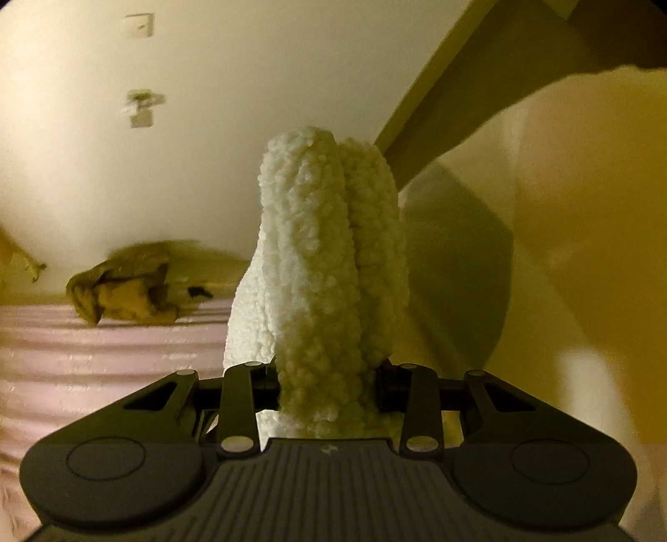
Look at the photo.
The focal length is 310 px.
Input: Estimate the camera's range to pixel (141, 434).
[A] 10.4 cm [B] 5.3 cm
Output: B
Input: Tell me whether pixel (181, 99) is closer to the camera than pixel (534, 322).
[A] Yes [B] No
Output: B
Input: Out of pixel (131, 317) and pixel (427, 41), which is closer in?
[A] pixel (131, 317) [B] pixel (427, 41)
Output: B
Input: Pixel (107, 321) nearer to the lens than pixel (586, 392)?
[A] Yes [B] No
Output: B
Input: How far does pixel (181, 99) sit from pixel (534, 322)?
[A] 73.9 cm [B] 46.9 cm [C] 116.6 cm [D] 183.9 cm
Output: C
